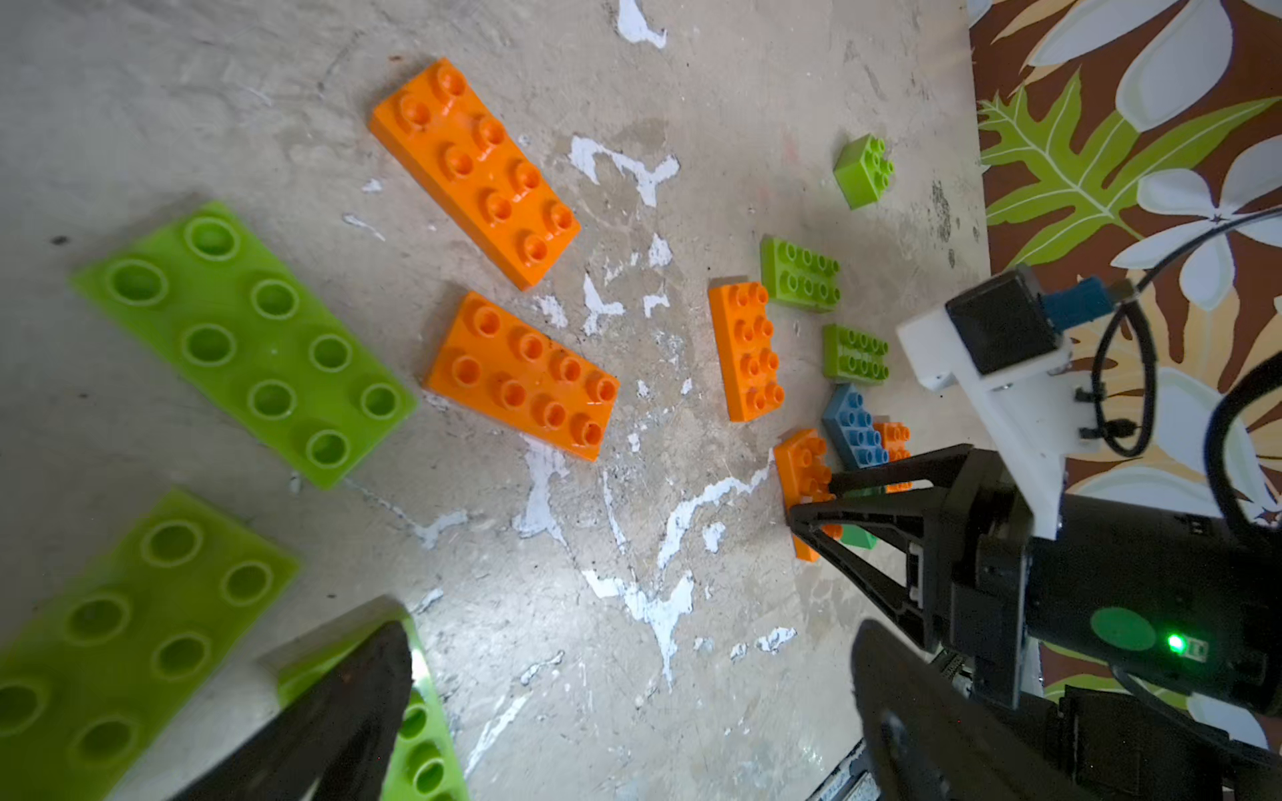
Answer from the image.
How far should the jaws open to grab the lime square brick at x=798, y=274? Give it in inches. Tell me briefly.
The width of the lime square brick at x=798, y=274 is 1.4 inches.

What depth would a depth sensor at the camera report for the lime square brick at x=798, y=274? Give it in inches. Tell me briefly.
The lime square brick at x=798, y=274 appears at a camera distance of 10.3 inches.

